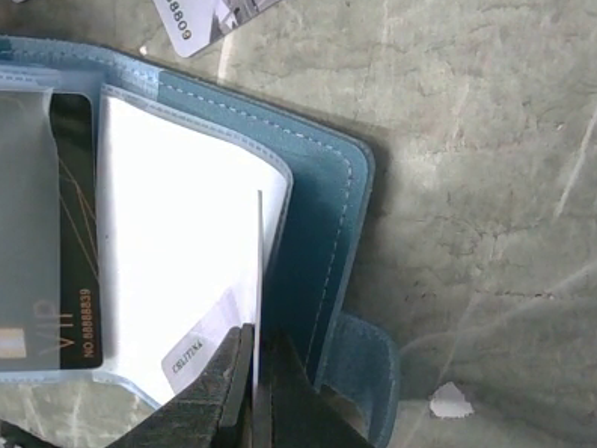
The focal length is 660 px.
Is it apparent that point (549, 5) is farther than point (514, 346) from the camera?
No

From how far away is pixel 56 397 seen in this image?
9.28 inches

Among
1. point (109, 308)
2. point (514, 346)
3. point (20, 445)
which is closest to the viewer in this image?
point (514, 346)

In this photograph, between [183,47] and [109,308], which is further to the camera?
[109,308]

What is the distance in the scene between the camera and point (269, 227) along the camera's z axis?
0.473ft

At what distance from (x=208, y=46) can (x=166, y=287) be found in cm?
6.2

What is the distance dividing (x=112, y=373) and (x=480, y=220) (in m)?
0.122

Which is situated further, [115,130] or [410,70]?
[115,130]

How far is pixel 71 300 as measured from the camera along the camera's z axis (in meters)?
0.179

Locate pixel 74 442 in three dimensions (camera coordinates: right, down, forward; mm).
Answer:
(-84, 82, 239)

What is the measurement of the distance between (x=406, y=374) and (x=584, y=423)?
1.49 inches

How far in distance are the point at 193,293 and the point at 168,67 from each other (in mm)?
56

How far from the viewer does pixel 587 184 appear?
115mm

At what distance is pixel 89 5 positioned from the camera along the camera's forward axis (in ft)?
0.537

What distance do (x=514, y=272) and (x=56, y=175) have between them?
0.110 meters

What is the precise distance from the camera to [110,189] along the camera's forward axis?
0.166m

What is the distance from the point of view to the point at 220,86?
15.0 cm

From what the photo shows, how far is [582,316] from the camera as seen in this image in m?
0.122

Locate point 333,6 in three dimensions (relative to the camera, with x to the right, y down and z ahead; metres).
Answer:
(0.007, -0.042, 0.129)

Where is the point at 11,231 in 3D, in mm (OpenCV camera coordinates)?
(-74, 2, 168)

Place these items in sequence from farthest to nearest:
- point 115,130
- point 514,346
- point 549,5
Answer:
point 115,130
point 514,346
point 549,5

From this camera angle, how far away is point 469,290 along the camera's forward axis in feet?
0.436
